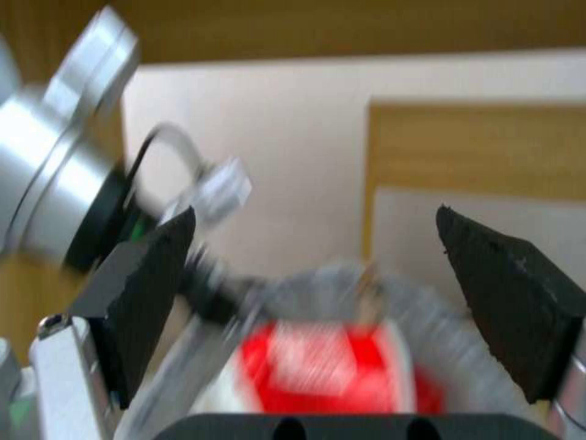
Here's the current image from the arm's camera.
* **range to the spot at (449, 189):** 39 cm
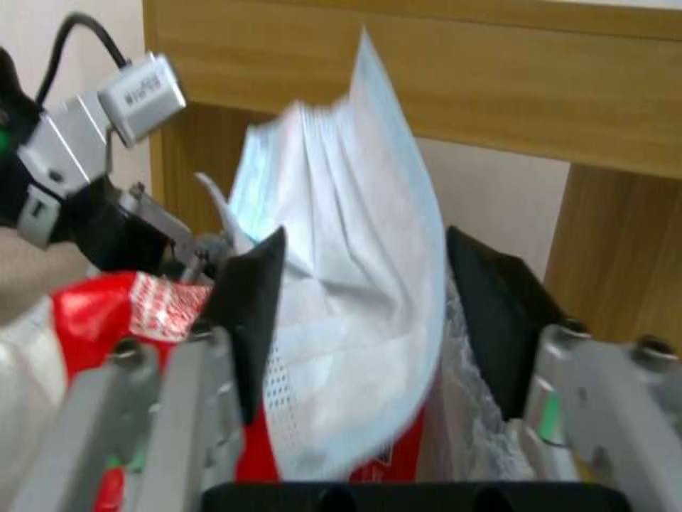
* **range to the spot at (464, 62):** 28 cm
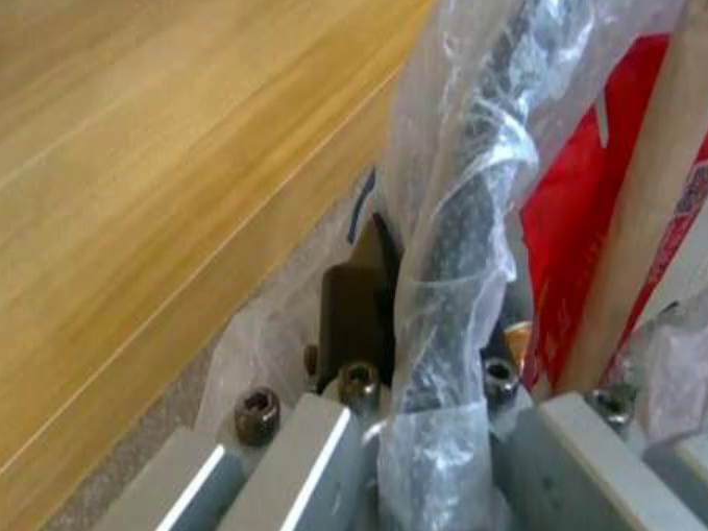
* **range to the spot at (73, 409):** 28 cm
